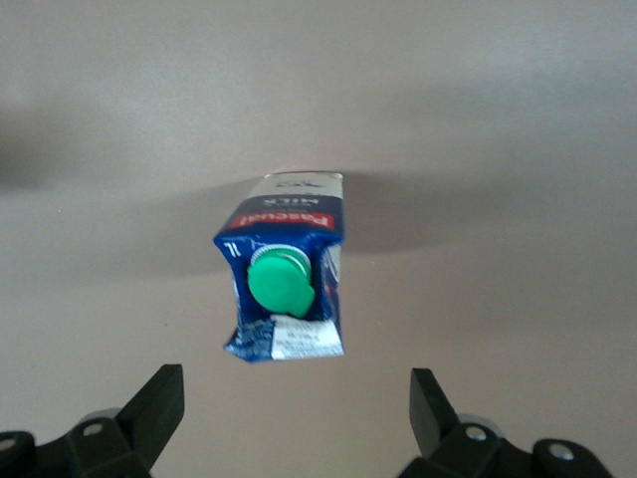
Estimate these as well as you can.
Which one, up or down in the camera frame, makes the tool point straight at the green cap? Answer in JSON.
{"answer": "up"}
How far in front of the end effector tip, along its axis, is the green cap? (in cm) Answer in JSON.
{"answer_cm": 3.0}
I need to center on the green cap. Shift left or right? Answer in JSON.
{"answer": "left"}
